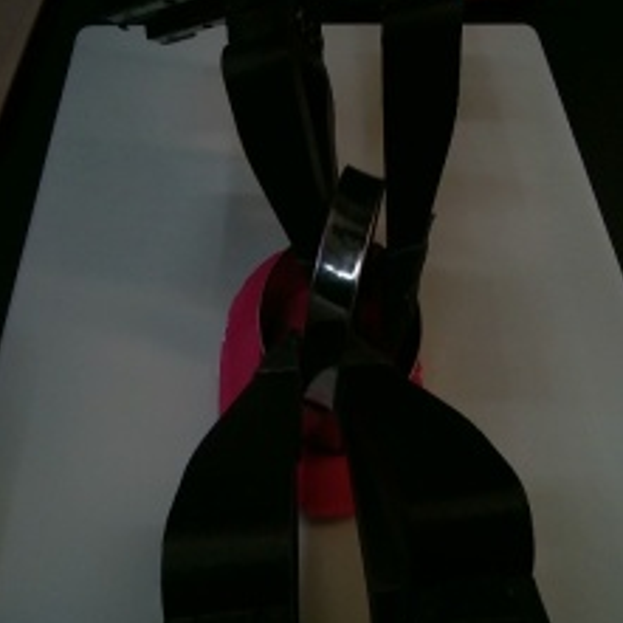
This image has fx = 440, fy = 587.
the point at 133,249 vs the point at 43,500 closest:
the point at 43,500
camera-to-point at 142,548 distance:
0.151 m
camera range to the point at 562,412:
0.170 m
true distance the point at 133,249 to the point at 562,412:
0.182 m
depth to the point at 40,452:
0.159 m
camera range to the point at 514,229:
0.195 m
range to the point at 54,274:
0.182 m
